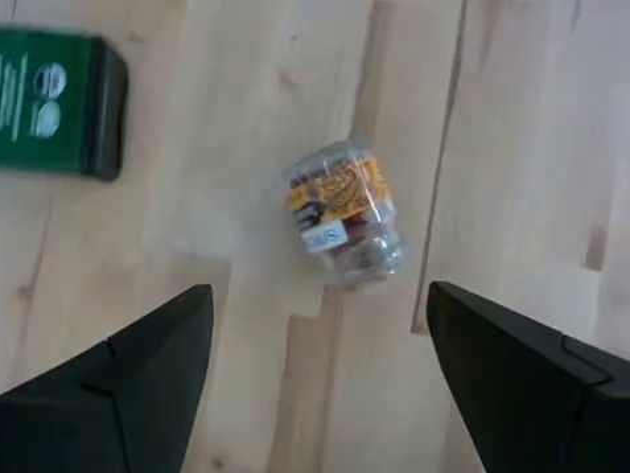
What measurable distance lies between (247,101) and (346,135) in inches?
1.94

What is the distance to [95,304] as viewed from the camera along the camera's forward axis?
19.2 centimetres

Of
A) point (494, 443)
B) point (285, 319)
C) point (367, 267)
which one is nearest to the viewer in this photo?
point (494, 443)

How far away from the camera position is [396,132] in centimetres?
20.6

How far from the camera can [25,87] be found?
0.536 feet

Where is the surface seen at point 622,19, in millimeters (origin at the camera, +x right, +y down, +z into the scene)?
(151, -107, 217)

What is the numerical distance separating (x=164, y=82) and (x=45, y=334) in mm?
129

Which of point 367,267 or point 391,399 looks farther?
point 391,399

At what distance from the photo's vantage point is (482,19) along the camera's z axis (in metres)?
0.211

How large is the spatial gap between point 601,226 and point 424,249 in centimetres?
8.8

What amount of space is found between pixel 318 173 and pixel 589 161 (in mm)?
139

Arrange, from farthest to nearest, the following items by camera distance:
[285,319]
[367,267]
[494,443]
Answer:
[285,319]
[367,267]
[494,443]

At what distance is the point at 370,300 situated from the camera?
20.3 centimetres

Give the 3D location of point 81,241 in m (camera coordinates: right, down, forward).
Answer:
(-0.108, 0.002, 0.192)

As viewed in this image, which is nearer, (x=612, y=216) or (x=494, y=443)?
(x=494, y=443)

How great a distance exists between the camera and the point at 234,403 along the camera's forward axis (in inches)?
7.75

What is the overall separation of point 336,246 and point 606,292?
14.1cm

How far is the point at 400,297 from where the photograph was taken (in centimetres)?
20.5

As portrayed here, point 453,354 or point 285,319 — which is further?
point 285,319

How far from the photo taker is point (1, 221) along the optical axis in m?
0.189

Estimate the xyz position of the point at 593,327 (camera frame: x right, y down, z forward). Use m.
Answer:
(0.133, 0.043, 0.212)

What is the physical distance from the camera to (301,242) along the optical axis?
20.1cm

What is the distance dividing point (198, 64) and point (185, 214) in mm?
71
